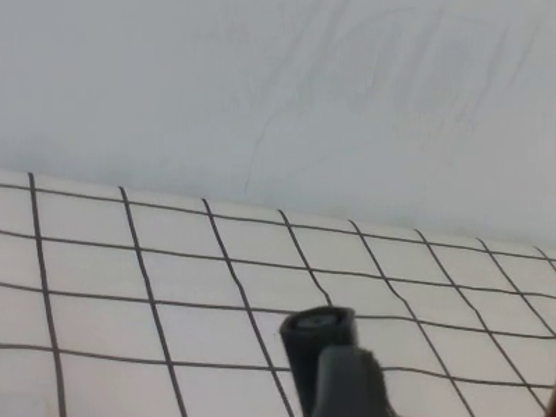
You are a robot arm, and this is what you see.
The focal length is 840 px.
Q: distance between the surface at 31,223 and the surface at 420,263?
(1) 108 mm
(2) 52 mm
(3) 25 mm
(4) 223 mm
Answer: 4
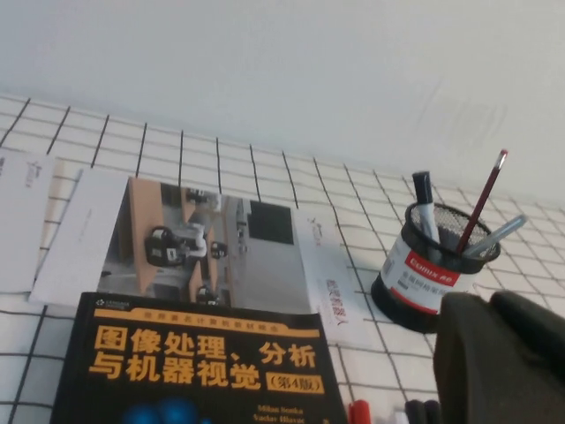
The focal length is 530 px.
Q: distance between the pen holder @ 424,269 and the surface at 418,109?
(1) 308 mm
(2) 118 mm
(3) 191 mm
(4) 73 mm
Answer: 1
